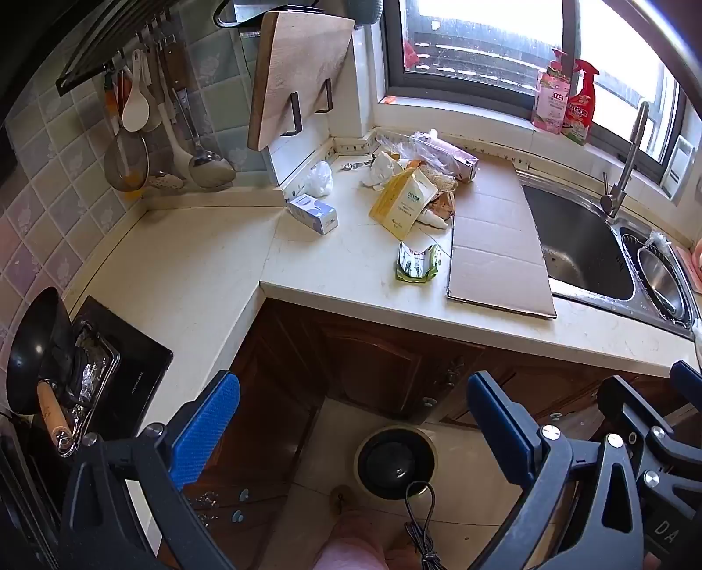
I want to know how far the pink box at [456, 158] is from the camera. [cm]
45.8cm
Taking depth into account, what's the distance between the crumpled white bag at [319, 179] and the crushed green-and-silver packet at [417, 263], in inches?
9.8in
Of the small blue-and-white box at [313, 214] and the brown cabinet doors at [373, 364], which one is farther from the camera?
The brown cabinet doors
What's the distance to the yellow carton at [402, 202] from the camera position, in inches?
16.2in
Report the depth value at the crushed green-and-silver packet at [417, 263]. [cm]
37.7cm
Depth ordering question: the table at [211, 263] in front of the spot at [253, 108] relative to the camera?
No
